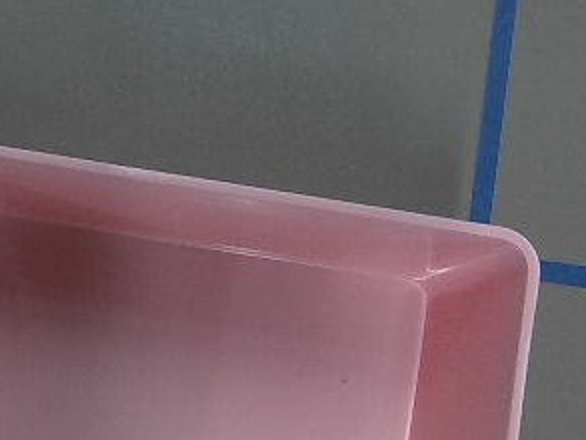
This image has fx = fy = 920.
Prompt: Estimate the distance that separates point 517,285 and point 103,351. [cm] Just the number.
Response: 18.2

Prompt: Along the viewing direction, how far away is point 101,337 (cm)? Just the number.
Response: 40.9

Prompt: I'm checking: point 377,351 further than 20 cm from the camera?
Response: Yep.

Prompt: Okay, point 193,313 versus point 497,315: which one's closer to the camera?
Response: point 497,315

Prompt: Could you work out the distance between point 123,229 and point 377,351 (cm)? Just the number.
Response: 12.8

